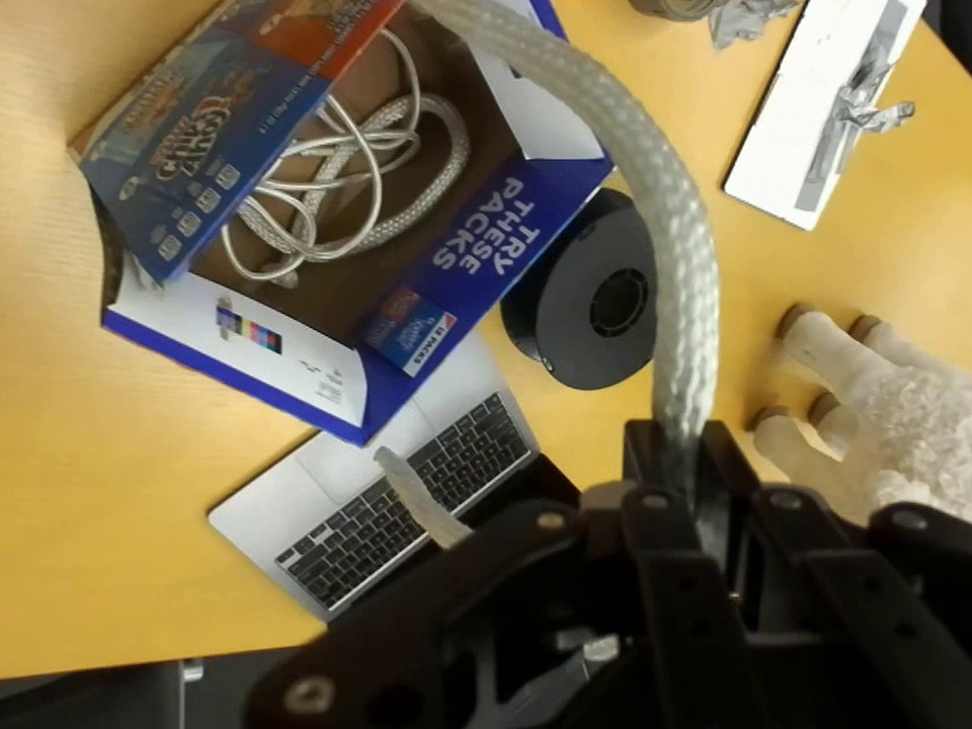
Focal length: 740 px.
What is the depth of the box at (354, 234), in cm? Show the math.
Real size ≈ 25.0 cm
Edges: (163, 60), (464, 335)
Apparent size = √((464 − 163)² + (335 − 60)²) = 408 px
Distance from the camera = focal length × real size ÷ apparent size = 740 × 25.0 ÷ 408 = 45.3 cm
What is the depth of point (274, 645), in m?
0.77
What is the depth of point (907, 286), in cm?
117.8
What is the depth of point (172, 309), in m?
0.36
